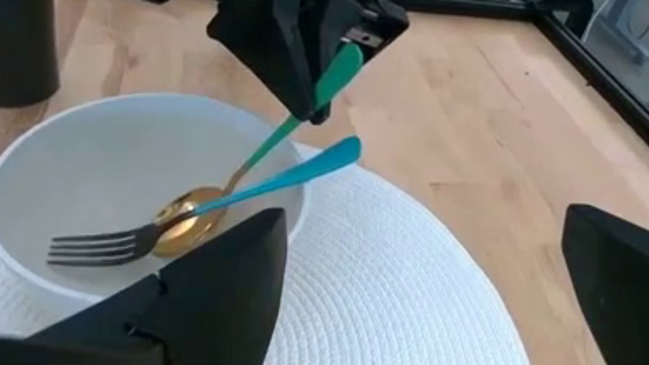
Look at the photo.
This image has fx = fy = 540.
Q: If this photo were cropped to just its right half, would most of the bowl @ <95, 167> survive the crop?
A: No.
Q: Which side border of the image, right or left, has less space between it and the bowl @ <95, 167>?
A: Left.
